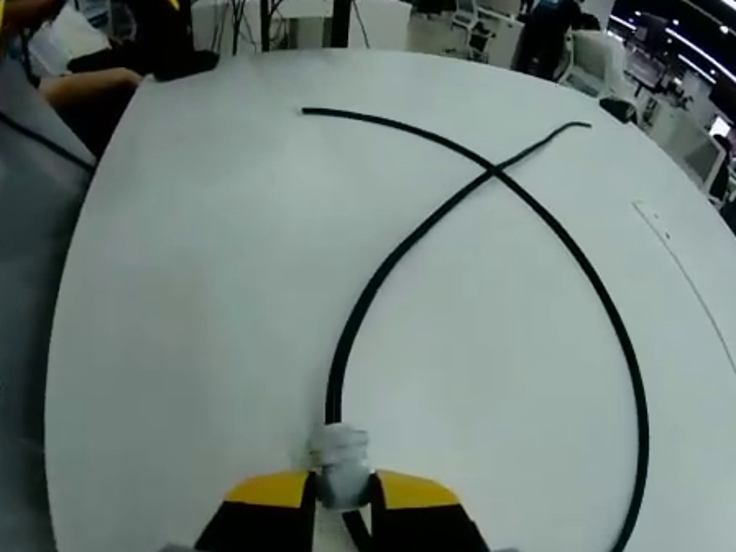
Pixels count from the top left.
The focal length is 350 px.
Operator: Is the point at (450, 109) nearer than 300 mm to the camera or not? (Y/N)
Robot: N
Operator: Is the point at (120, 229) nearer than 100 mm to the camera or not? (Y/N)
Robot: N
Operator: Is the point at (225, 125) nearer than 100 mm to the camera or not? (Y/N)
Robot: N
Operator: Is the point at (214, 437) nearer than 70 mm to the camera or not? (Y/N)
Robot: N
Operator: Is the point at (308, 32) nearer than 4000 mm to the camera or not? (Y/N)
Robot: Y
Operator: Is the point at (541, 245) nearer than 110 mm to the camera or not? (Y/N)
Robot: N
